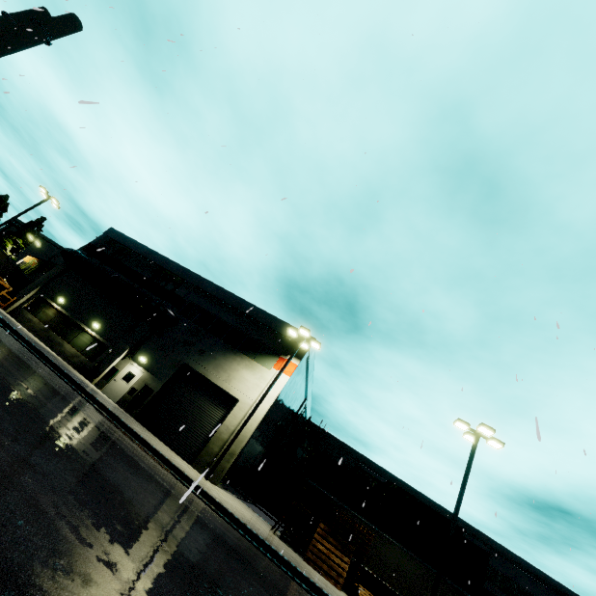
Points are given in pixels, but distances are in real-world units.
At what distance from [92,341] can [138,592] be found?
24.0 m

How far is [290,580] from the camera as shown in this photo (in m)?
9.71

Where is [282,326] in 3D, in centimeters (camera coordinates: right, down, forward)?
(-125, 222, 2309)

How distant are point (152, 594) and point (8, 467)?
7.32 feet

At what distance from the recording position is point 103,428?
1033 cm

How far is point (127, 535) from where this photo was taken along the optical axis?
424 centimetres

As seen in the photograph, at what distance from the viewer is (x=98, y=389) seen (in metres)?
20.6

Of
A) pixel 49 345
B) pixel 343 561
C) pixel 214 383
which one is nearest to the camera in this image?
pixel 343 561

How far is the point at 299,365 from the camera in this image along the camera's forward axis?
852 inches

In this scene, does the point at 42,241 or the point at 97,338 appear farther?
the point at 42,241

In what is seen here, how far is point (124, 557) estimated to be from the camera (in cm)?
364

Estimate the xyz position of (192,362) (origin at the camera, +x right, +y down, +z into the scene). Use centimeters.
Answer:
(-751, 462, 2172)

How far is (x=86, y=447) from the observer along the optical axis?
6.71 m

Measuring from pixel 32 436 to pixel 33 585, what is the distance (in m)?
3.64

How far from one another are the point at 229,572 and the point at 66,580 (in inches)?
178

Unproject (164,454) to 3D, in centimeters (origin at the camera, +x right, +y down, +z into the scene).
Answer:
(-570, 670, 1302)

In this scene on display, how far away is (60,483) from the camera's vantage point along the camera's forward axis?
4198 millimetres

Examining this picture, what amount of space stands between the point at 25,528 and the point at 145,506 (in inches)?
145

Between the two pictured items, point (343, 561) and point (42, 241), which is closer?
point (343, 561)

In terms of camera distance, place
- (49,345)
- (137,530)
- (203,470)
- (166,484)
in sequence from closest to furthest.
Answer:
(137,530), (166,484), (203,470), (49,345)

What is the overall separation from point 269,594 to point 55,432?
5614 millimetres

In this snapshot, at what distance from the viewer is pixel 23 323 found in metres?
23.7

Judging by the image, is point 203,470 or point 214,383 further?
point 214,383
